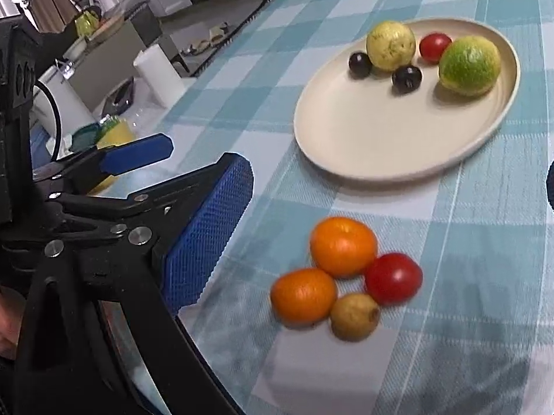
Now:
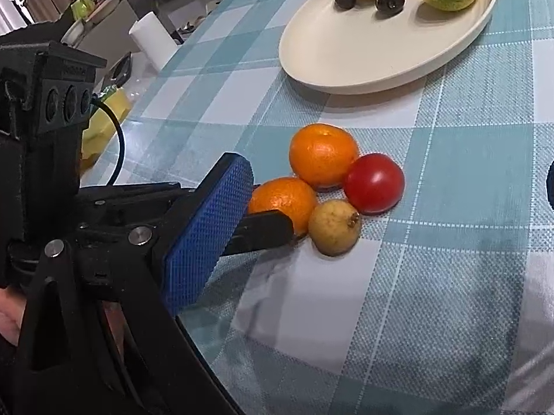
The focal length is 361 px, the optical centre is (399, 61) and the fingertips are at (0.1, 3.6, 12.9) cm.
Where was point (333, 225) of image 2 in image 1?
[355, 318]
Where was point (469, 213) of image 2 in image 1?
[482, 308]
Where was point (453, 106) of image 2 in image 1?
[469, 201]
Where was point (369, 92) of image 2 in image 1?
[386, 181]
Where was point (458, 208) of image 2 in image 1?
[472, 303]
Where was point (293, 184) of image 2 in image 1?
[316, 277]
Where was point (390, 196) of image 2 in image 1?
[409, 291]
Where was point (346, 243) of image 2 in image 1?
[366, 331]
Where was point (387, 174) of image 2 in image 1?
[407, 272]
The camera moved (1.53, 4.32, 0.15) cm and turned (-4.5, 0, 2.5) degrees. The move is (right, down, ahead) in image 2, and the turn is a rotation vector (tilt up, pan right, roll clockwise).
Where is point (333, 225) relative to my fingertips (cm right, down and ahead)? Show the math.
Same point in image 1: (355, 318)
Lens distortion: too large to triangulate
Depth ~ 16.1 cm
Right of the camera ~ -3.3 cm
Down from the camera ~ 8.0 cm
Offset = (right, down, depth) - fingertips = (-3.3, 8.0, 16.1) - (0.1, 3.6, 12.9) = (-3.4, 4.4, 3.2) cm
Between the fingers? no
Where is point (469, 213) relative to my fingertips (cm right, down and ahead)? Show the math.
Same point in image 1: (482, 308)
Lens distortion: too large to triangulate
Depth ~ 16.7 cm
Right of the camera ~ 3.5 cm
Down from the camera ~ 7.7 cm
Offset = (right, down, depth) - fingertips = (3.5, 7.7, 16.7) - (0.1, 3.6, 12.9) = (3.4, 4.1, 3.8) cm
Between the fingers? no
